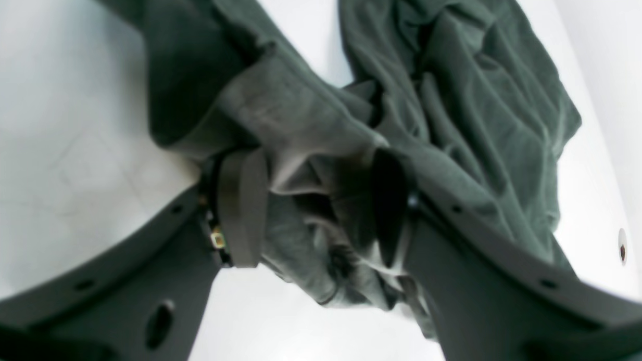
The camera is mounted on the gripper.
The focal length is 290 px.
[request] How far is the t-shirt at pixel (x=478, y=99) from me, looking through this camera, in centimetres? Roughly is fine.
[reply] The depth of the t-shirt at pixel (x=478, y=99) is 18 cm.
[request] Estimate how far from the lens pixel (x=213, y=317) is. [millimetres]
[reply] The camera sees pixel (x=213, y=317) at a depth of 117 mm.
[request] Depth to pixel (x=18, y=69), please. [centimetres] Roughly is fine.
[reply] Looking through the camera, pixel (x=18, y=69) is about 9 cm away.
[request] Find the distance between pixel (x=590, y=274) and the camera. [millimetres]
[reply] Pixel (x=590, y=274) is at a depth of 377 mm.
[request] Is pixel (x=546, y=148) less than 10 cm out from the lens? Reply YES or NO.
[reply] NO
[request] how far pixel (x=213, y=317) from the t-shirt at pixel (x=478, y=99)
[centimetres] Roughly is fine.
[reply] The Euclidean distance from pixel (x=213, y=317) to the t-shirt at pixel (x=478, y=99) measures 19 cm.
